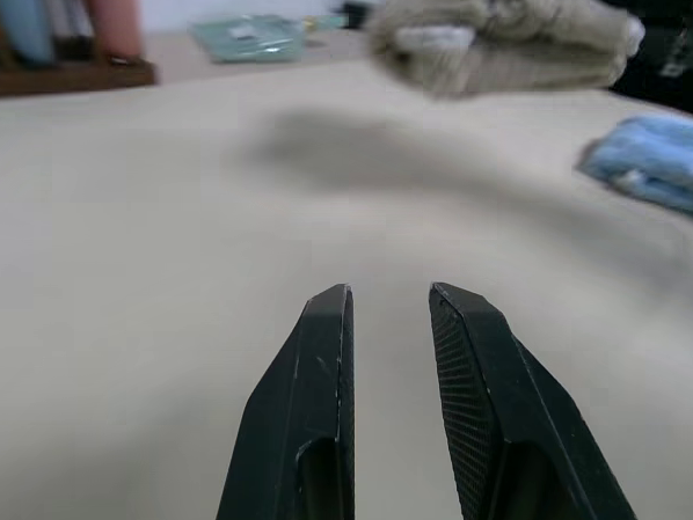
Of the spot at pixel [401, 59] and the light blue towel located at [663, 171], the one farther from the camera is the light blue towel located at [663, 171].
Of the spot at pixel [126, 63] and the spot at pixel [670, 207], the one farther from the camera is the spot at pixel [126, 63].
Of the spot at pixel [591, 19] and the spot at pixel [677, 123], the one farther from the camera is the spot at pixel [677, 123].
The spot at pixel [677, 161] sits 37.3 cm from the camera.
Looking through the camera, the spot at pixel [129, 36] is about 42.9 cm away.
